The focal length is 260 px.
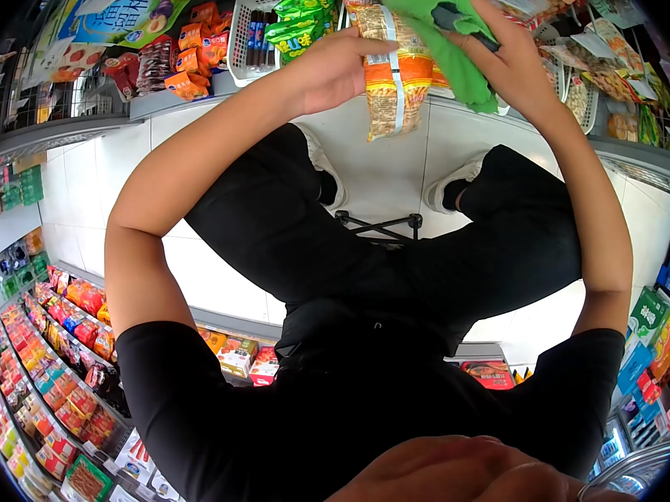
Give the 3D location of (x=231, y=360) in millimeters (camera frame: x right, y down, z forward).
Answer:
(-361, 384, 791)

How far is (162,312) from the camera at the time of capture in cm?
19.1

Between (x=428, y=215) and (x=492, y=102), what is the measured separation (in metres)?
0.553

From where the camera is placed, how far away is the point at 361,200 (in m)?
0.787

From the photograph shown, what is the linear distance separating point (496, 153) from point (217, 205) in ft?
1.718

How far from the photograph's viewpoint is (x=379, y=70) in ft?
0.756

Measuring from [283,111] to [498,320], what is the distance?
3.642ft

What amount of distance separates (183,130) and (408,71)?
0.812 ft

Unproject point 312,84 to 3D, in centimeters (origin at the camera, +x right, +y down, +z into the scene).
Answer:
(-2.0, -15.1, 19.8)

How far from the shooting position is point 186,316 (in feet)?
0.732

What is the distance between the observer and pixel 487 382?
0.706 metres

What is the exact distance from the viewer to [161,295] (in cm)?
20.2

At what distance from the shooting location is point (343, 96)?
237mm

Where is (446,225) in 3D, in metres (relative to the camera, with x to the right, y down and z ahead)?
(0.329, -0.076, 0.706)

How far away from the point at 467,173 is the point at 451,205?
3.99 inches

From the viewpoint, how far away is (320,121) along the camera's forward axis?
66.4 centimetres

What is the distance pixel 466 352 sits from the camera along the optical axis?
861 mm
